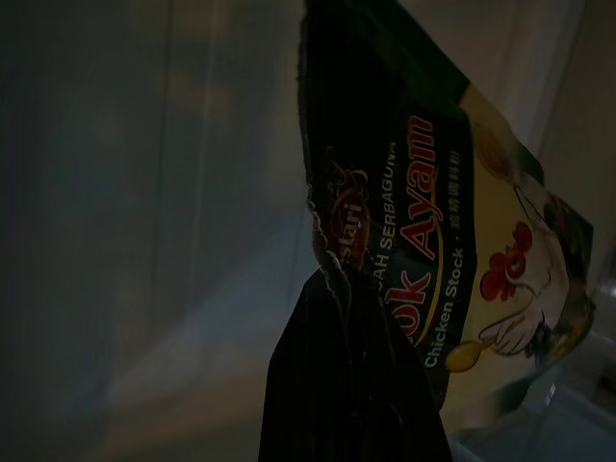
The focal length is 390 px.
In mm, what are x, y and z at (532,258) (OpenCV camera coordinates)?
(77, 10, 131)

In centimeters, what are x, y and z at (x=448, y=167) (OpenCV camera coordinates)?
(4.2, -1.9, 11.5)

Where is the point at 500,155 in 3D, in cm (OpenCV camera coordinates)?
(6.4, -2.5, 12.8)

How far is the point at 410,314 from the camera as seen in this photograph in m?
0.111

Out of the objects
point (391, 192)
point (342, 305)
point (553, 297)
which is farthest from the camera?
point (553, 297)

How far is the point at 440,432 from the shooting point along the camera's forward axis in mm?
63

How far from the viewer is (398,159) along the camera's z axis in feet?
0.350

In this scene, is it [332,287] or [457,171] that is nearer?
[332,287]

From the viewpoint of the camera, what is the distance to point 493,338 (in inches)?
4.95

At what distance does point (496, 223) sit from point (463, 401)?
6.3 centimetres

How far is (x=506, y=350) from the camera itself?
0.131 m

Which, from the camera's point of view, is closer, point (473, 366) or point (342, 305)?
point (342, 305)

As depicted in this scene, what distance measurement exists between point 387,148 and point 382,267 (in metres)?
0.032

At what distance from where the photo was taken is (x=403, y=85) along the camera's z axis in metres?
0.107

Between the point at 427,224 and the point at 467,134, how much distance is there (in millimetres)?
34

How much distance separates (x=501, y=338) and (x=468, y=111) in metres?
0.076

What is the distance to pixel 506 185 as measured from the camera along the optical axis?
0.128 metres

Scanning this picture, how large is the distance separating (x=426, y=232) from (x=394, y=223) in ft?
0.038

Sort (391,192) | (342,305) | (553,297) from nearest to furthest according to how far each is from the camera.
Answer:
(342,305)
(391,192)
(553,297)

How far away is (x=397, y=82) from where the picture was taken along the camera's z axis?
4.16 inches

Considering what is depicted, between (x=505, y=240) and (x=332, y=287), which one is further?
(x=505, y=240)

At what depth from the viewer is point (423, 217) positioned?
109mm
